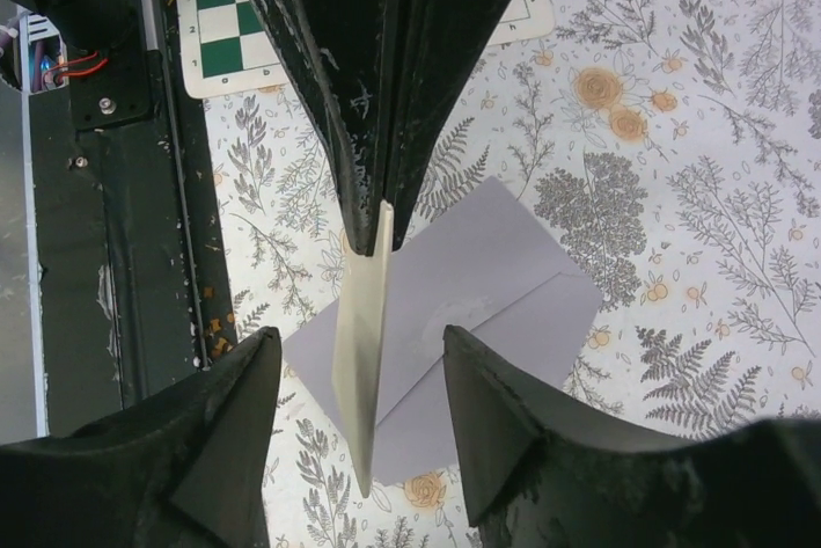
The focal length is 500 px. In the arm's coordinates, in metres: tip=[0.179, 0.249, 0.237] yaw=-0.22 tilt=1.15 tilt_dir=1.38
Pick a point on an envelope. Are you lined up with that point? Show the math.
Envelope: pixel (486, 276)
Spot straight below the gripper: (383, 383)
Gap right in the picture ≈ 0.081 m
Gap up in the picture ≈ 0.082 m
Picture right, in the arm's axes = (cos(yaw), sin(yaw)) = (cos(-0.22), sin(-0.22)) = (0.976, -0.218)
Picture up, in the arm's axes = (-sin(yaw), cos(yaw)) = (0.218, 0.976)
Move = gap right × picture right + gap up × picture up = 0.081 × (0.976, -0.218) + 0.082 × (0.218, 0.976) = (0.097, 0.062) m
Goal = tip + move = (0.179, 0.249) + (0.097, 0.062) = (0.276, 0.311) m
Distance to move = √(0.097² + 0.062²) = 0.115 m
Lined up (within 0.02 m)? 0.115 ≥ 0.02, so no
